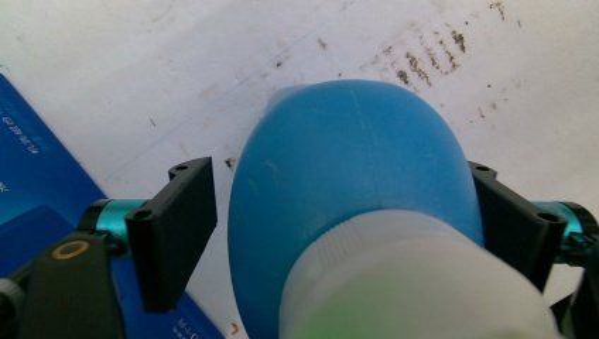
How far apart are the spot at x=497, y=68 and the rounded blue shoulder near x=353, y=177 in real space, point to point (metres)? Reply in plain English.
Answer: distance from the spot at x=497, y=68 to the rounded blue shoulder near x=353, y=177 is roughly 0.204 metres
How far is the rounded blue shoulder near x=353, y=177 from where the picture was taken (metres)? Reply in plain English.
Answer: The rounded blue shoulder near x=353, y=177 sits 0.075 metres from the camera.
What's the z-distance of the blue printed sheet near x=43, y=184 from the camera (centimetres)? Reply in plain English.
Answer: The blue printed sheet near x=43, y=184 lies at roughly 17.3 centimetres from the camera.
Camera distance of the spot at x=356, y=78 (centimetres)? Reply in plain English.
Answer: Relative to the camera, the spot at x=356, y=78 sits at a depth of 21.4 centimetres.
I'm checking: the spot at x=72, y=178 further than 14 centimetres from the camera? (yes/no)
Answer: Yes
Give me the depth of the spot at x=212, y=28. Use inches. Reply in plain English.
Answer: Relative to the camera, the spot at x=212, y=28 sits at a depth of 7.8 inches.
